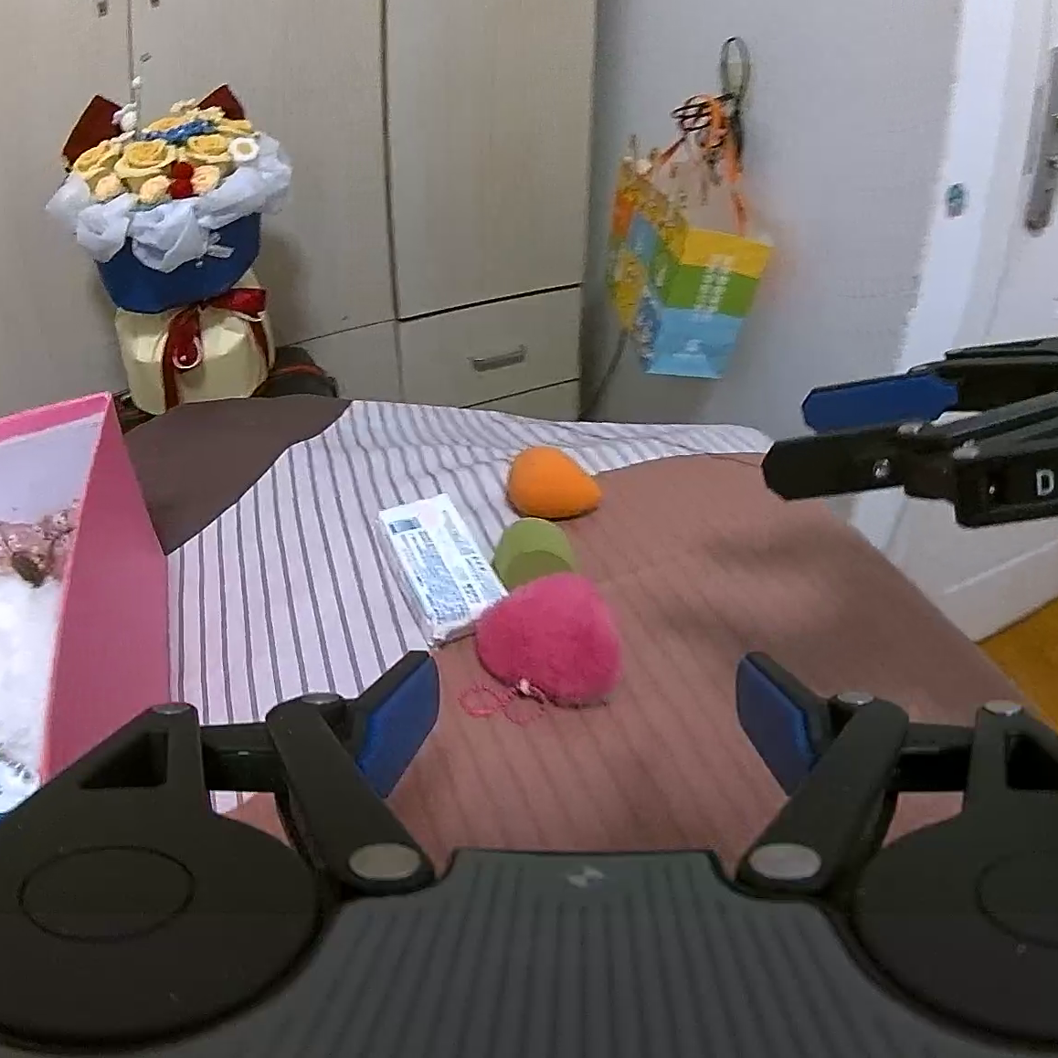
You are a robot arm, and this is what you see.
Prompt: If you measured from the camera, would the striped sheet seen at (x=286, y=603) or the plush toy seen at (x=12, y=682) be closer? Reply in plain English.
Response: In this photo, of the striped sheet seen at (x=286, y=603) and the plush toy seen at (x=12, y=682), the one closer to the camera is the plush toy.

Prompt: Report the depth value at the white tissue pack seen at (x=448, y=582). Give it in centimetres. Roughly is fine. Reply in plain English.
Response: The distance between the lens and the white tissue pack seen at (x=448, y=582) is 31 centimetres.

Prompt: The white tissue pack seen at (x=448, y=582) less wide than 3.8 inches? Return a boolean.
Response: True

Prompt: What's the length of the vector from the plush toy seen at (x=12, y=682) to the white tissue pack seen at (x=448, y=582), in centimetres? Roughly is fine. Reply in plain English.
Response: The straight-line distance between the plush toy seen at (x=12, y=682) and the white tissue pack seen at (x=448, y=582) is 20 centimetres.

